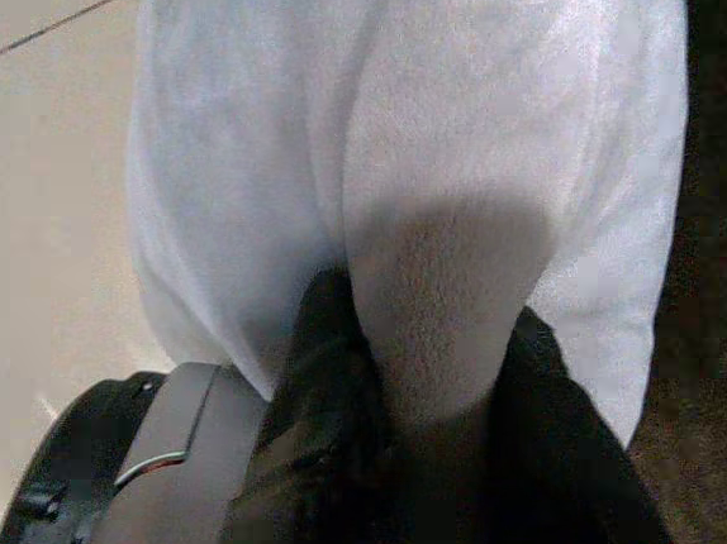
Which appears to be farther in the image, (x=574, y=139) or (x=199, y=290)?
(x=199, y=290)

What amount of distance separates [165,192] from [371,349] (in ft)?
0.190

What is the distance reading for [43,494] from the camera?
0.395 feet

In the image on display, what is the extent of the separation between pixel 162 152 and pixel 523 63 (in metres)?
0.067

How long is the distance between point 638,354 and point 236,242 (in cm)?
8.6

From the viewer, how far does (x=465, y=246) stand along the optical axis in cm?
6.1

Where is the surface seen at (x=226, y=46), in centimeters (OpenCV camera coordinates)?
(-2.3, -3.8, 8.6)

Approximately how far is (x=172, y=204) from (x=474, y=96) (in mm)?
62

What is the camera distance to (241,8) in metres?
0.083

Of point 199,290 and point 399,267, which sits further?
point 199,290

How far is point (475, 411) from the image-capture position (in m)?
0.062

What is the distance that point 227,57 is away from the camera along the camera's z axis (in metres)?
0.087

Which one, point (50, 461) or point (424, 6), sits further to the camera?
point (50, 461)

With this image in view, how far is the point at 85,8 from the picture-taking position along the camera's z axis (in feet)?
1.392

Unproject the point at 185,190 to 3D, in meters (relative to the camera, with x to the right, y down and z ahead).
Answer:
(-0.033, -0.015, 0.096)

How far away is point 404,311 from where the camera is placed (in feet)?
0.205

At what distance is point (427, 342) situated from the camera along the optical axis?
6.2 cm

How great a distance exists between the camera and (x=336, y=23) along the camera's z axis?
0.069 m

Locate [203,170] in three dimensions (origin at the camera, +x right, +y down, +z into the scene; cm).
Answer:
(-2.9, -1.8, 9.4)

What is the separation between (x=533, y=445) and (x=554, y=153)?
0.036 m
